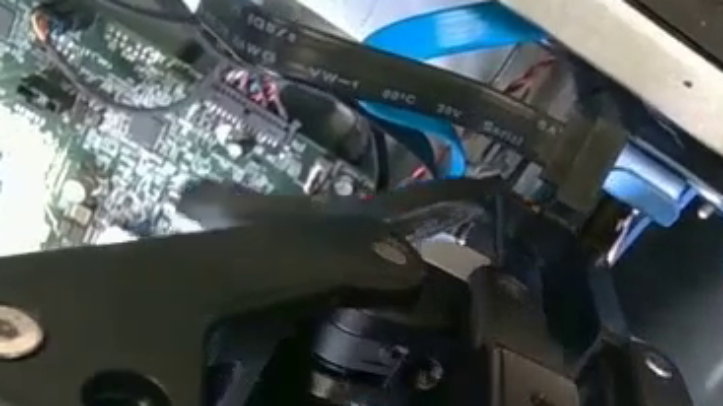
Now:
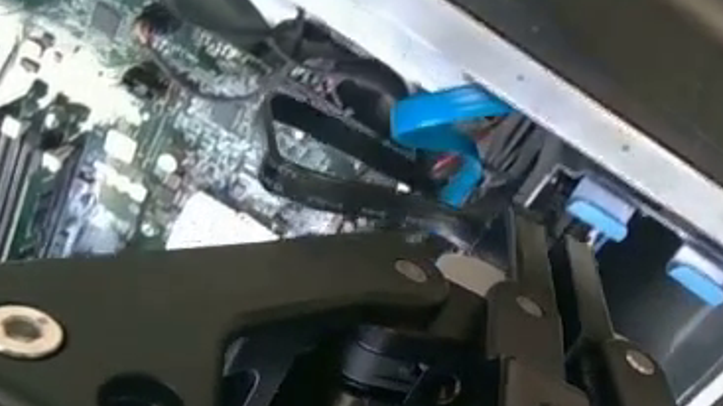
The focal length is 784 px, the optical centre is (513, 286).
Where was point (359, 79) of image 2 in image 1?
[308, 85]
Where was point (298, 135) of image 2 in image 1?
[234, 153]
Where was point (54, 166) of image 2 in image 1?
out of view
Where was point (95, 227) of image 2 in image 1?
out of view
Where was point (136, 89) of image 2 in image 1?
[36, 101]
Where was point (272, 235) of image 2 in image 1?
hidden
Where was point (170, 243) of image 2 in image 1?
hidden
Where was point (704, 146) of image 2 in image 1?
out of view
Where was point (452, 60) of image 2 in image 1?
out of view
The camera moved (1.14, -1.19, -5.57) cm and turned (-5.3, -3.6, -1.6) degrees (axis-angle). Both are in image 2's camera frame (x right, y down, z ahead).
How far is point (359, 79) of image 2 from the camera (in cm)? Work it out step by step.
Same point in image 1: (308, 85)
Lens distortion: small
Corrected for the turn = (308, 85) rotated by (5.3, 3.6, 1.6) degrees = (362, 4)
Parallax in y = 4 - 79 = -75 px
Pixels from centre = 4 - 286 = -282 px
Depth = (focal length * move down - pixels from centre * move ahead) / parallax = (784 * (-1.19) - (-282) * (-5.57)) / (-75) = (-932.96 - 1570.74) / (-75) = -2503.7 / (-75) = 33.4 cm
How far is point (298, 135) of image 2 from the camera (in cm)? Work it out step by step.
Same point in image 1: (234, 153)
Lens distortion: small
Corrected for the turn = (234, 153) rotated by (5.3, 3.6, 1.6) degrees = (288, 73)
Parallax in y = 73 - 135 = -62 px
Pixels from centre = 73 - 286 = -213 px
Depth = (focal length * move down - pixels from centre * move ahead) / parallax = (784 * (-1.19) - (-213) * (-5.57)) / (-62) = (-932.96 - 1186.41) / (-62) = -2119.37 / (-62) = 34.2 cm
